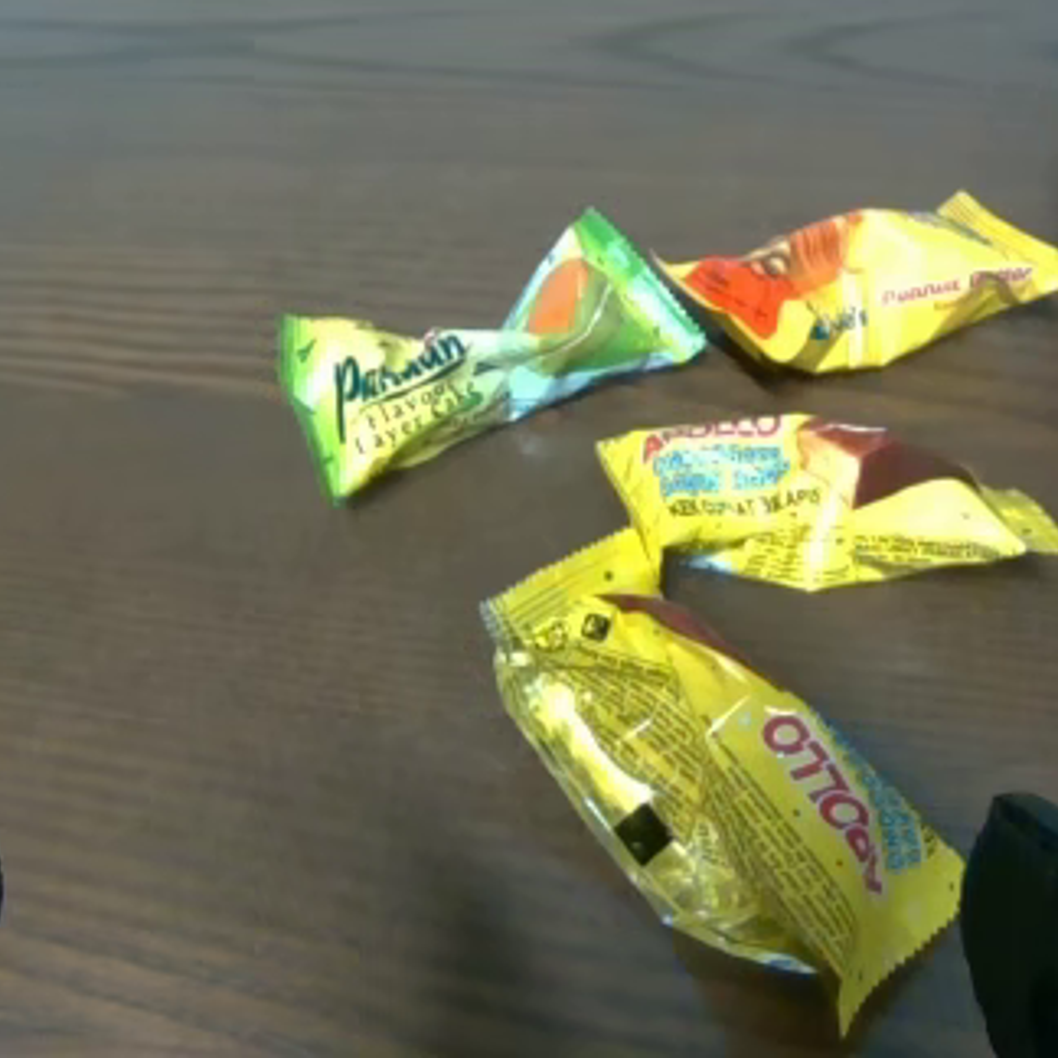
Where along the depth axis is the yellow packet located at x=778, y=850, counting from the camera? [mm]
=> ~199 millimetres
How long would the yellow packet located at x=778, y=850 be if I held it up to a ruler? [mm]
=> ~104 millimetres
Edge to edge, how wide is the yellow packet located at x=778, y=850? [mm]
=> ~50 millimetres
